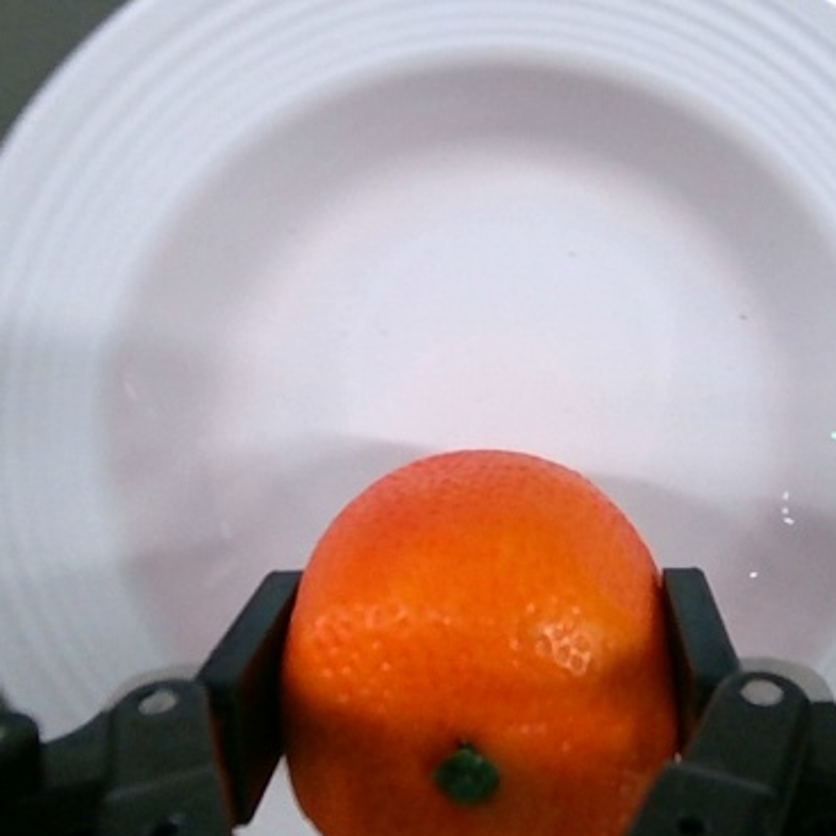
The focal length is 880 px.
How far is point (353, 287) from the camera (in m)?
0.191
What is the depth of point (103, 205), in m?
0.169
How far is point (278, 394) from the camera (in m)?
0.192
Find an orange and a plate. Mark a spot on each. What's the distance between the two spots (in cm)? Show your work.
Orange: at (478, 678), depth: about 11.9 cm
Plate: at (532, 166), depth: about 18.7 cm
Offset in the image plane: about 8.1 cm
Depth offset = 18.7 - 11.9 = 6.8 cm
Distance = sqrt(offset in the image plane^2 + depth offset^2) = sqrt(8.1^2 + 6.8^2) = 10.6 cm
